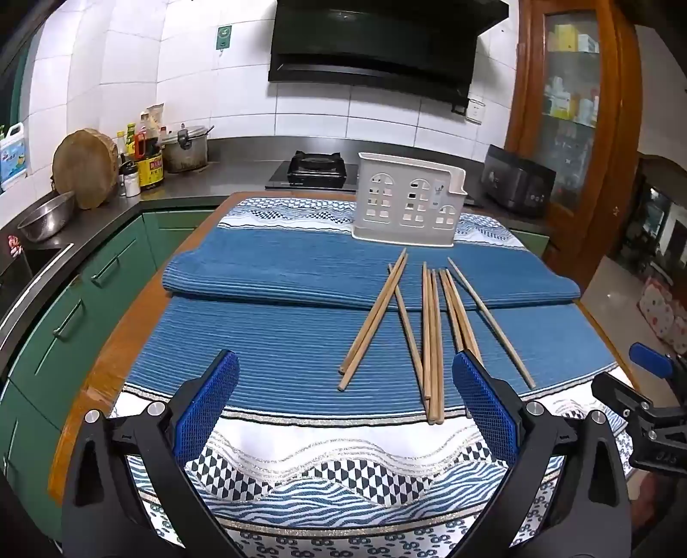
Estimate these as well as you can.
Input: Report the depth value at the surface at column 183, row 356. Report lengths in mm. Just the number.
Output: 228
Input: Report the depth value at the surface at column 298, row 145. Report lengths in mm. Just the number.
Output: 1070
Input: Report the depth value at the surface at column 230, row 345. Report lengths in mm. Just the number.
Output: 252
Input: Report the depth value at the surface at column 519, row 365. Report lengths in mm. Just the number.
Output: 248
Input: Report the depth value at the surface at column 299, row 146. Report lengths in mm. Just the number.
Output: 1075
Input: Report the depth value at the surface at column 566, row 335. Report lengths in mm. Just the number.
Output: 297
